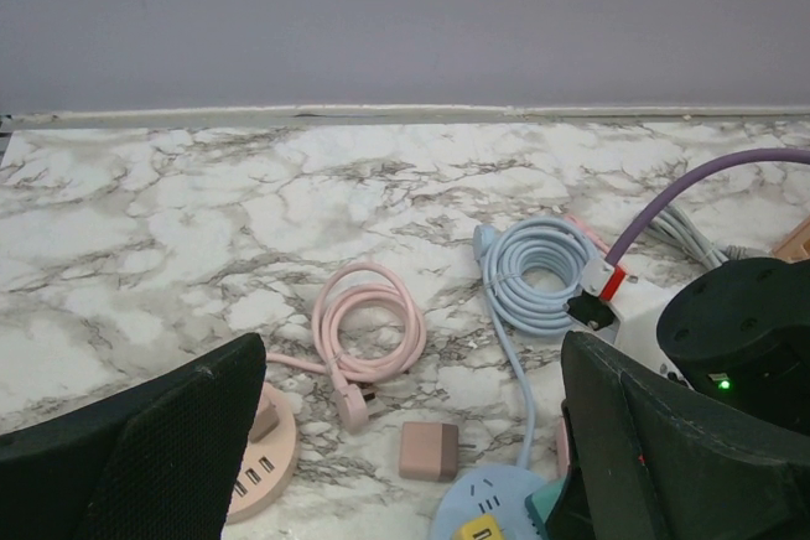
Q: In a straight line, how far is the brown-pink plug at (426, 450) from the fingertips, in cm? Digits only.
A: 29.6
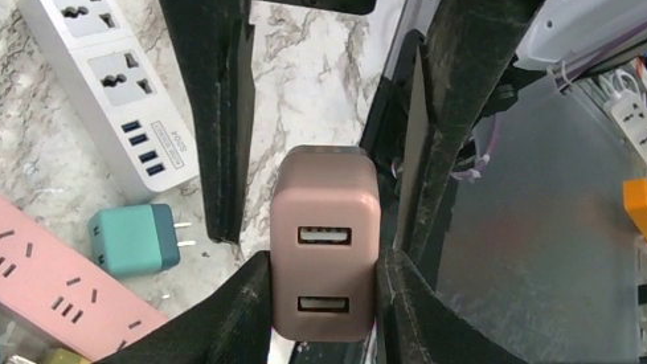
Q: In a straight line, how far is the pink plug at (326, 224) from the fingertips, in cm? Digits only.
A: 2.0
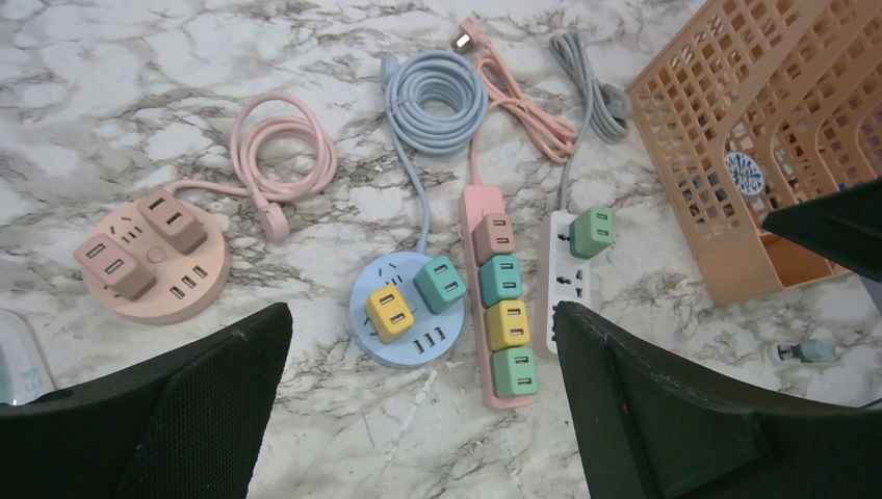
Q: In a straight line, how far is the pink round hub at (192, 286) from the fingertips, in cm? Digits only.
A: 31.1
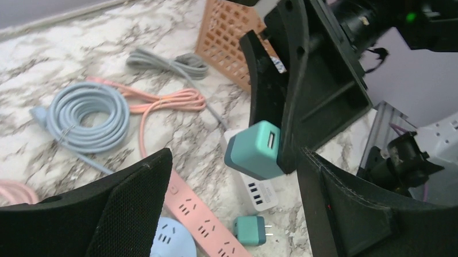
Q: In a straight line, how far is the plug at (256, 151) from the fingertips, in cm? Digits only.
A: 2.0
